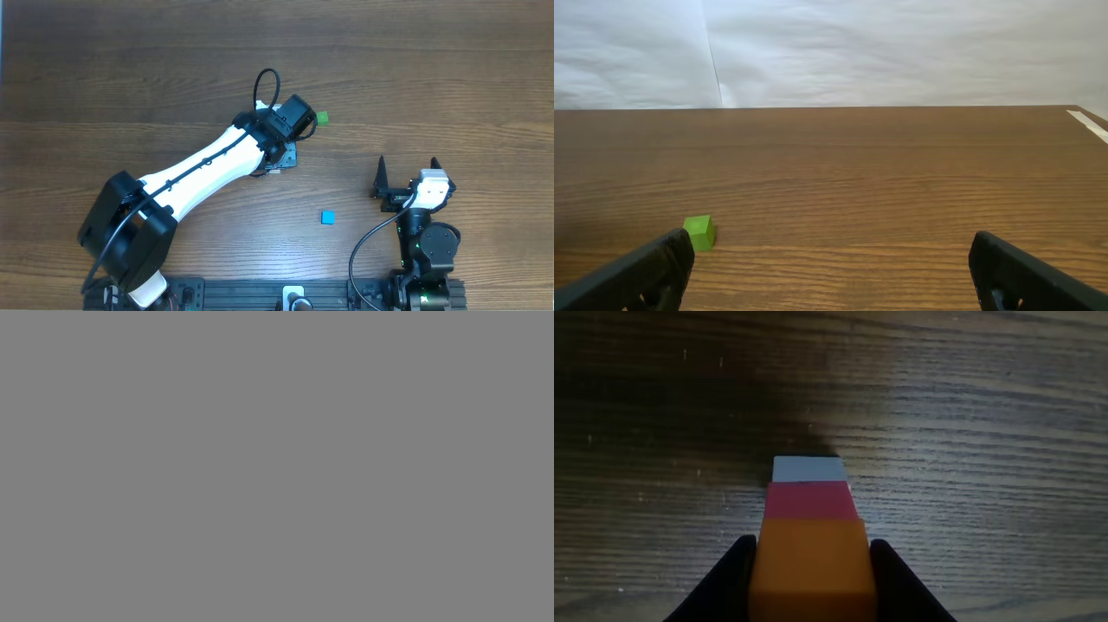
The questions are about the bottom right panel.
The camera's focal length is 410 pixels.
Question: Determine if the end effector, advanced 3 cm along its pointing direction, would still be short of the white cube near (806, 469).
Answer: Yes

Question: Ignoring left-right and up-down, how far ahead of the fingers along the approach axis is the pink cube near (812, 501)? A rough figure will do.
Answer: Around 1 in to go.

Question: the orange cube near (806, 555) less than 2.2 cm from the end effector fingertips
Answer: Yes

